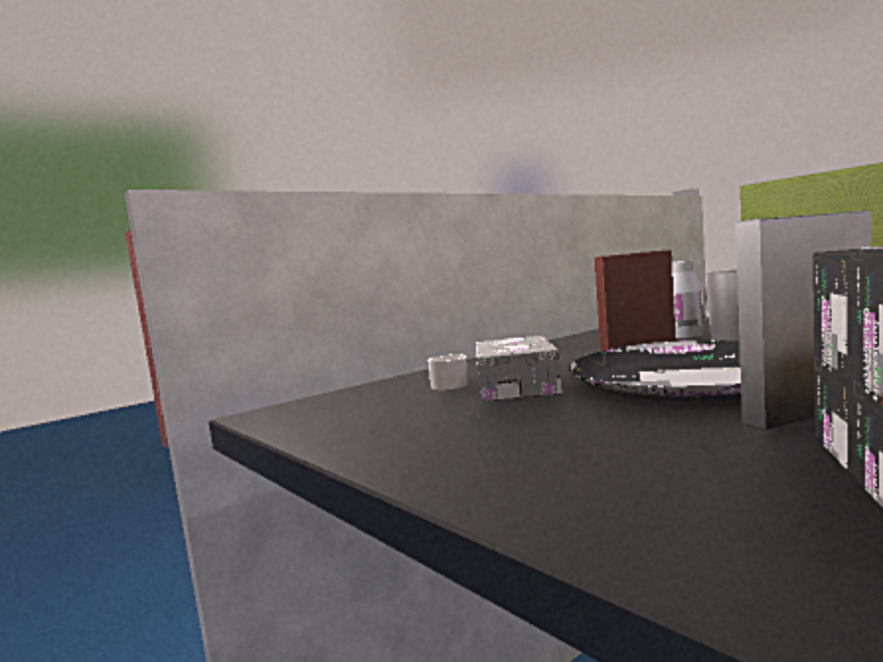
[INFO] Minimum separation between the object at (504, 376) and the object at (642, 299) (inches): 4 inches
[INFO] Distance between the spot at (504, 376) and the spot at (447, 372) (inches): 3 inches
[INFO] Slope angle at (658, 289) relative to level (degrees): 90°
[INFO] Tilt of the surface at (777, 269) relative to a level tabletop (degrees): 90°
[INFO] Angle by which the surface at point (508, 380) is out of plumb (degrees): 0°
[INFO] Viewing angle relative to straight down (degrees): 84°
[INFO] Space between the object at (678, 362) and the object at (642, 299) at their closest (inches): 2 inches
